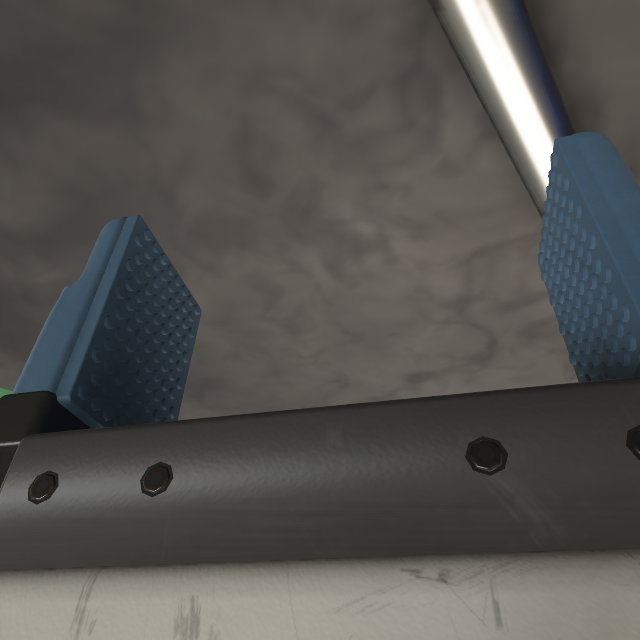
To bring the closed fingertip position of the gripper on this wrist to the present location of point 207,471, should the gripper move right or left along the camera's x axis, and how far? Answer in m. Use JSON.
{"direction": "left", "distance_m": 0.022}

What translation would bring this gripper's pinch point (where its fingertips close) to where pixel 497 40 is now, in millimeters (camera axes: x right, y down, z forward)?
(43, -57, 13)

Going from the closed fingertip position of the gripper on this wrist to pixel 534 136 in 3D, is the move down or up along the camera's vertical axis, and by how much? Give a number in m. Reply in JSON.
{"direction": "up", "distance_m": 0.039}

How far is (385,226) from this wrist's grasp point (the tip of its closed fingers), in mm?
102

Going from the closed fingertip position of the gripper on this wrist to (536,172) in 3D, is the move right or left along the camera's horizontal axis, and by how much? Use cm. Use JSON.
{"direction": "right", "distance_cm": 6.9}

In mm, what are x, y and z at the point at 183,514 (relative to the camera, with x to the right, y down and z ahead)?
(-17, 25, 65)

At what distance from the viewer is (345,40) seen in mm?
166

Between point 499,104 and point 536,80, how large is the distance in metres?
0.01

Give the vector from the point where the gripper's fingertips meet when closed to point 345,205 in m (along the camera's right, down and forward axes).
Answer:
(0.004, -0.029, 0.089)

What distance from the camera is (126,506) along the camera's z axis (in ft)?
0.22

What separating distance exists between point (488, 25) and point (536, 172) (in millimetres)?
57

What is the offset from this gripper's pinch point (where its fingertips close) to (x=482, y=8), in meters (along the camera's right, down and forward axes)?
(0.037, -0.062, 0.006)

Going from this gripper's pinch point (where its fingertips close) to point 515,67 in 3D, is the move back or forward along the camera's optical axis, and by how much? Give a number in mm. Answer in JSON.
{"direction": "forward", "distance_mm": 19}

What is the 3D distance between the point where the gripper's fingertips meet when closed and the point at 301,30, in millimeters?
82

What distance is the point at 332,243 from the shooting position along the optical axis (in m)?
0.24

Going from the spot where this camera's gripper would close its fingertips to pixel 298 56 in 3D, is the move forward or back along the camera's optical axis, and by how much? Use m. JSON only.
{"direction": "forward", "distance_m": 0.041}

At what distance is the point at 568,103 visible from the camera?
181mm

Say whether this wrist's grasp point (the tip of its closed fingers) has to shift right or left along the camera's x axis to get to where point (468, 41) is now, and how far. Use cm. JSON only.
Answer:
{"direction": "right", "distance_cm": 3.5}

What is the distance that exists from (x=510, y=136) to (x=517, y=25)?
0.04 meters

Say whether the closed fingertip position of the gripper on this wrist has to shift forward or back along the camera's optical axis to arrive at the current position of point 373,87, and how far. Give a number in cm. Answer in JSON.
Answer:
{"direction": "forward", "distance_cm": 4.9}
